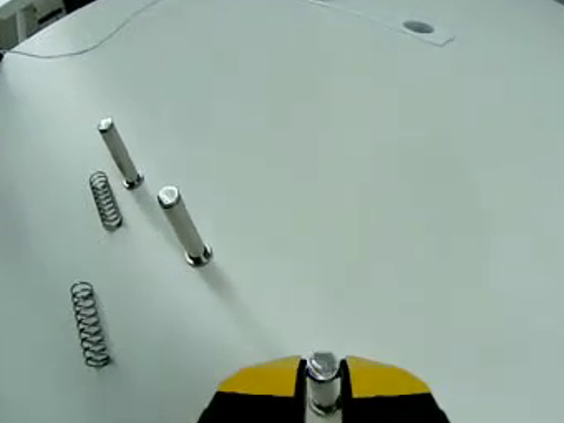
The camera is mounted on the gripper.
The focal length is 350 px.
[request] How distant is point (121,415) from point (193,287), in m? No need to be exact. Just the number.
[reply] 0.09
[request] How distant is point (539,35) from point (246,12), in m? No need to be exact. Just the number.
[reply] 0.47
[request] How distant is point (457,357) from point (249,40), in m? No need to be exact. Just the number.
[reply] 0.38
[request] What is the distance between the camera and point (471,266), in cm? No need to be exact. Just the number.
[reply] 19
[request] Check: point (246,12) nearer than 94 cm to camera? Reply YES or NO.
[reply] YES
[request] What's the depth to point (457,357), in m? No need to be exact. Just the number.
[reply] 0.16
